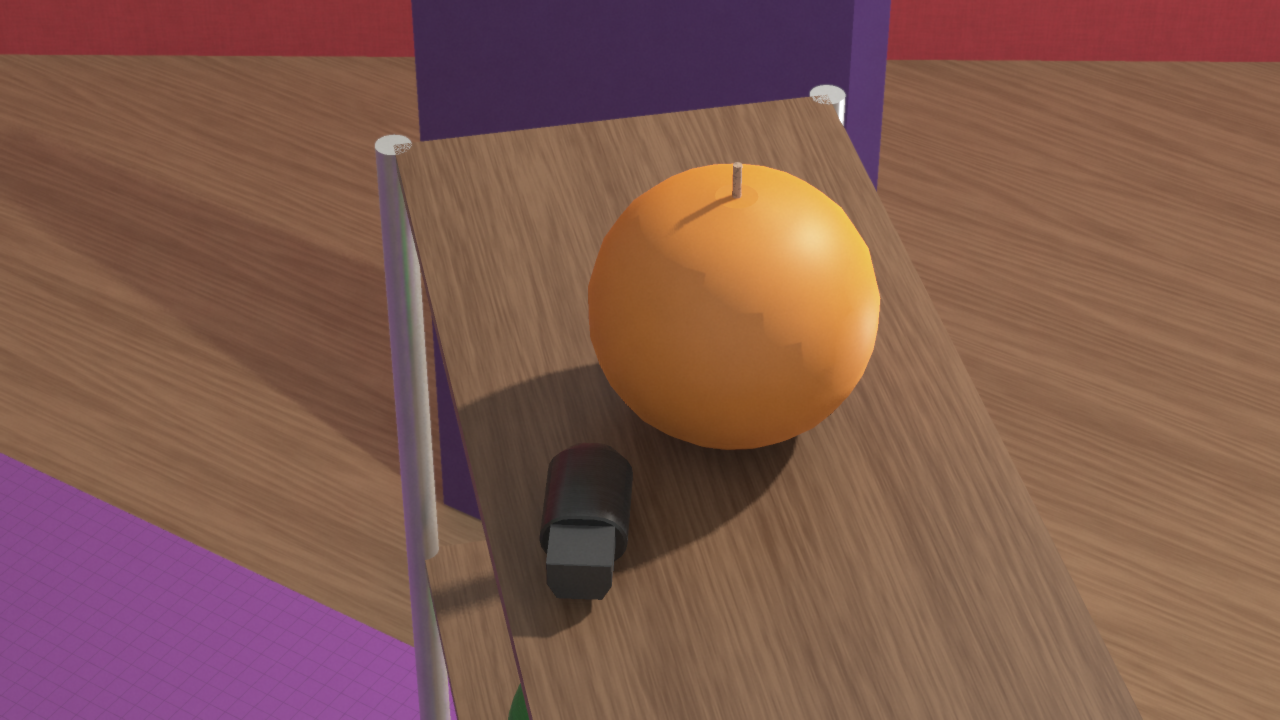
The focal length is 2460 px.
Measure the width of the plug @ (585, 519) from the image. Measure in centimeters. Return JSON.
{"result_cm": 2.3}
